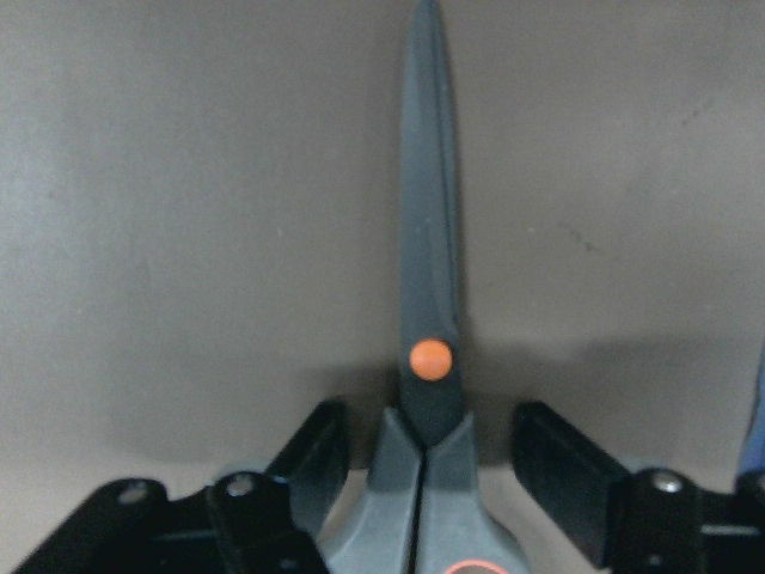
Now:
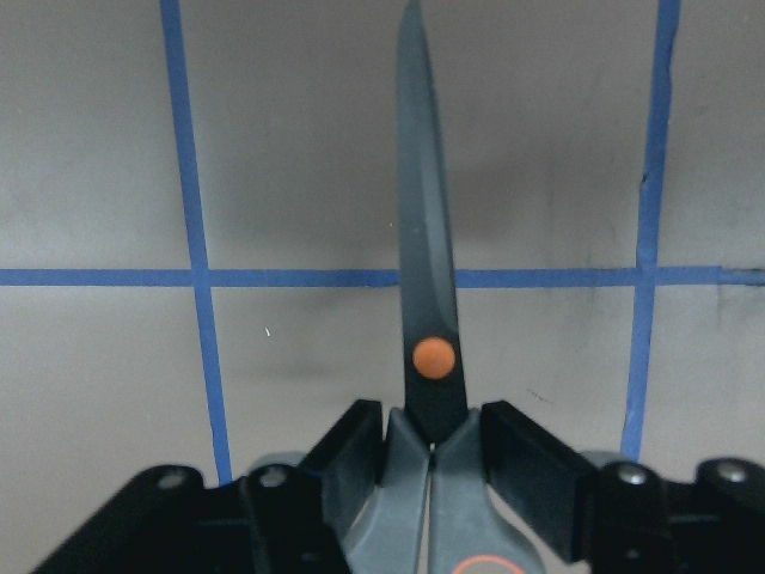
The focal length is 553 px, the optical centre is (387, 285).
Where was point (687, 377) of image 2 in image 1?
out of view
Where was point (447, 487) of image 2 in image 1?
moved
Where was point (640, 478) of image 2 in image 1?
on the gripper
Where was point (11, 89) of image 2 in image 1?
out of view
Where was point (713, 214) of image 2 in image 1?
out of view
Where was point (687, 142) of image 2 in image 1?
out of view
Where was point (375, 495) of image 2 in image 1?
moved
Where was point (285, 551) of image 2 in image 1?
on the gripper
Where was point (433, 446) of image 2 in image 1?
moved
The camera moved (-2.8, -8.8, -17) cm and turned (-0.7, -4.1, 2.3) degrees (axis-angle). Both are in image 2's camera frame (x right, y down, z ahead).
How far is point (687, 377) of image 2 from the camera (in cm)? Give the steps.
Same point in image 1: out of view, so can't triangulate
Depth ~ 29.0 cm
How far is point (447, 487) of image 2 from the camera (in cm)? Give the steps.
Same point in image 1: it moved, so can't triangulate
Depth ~ 13.3 cm
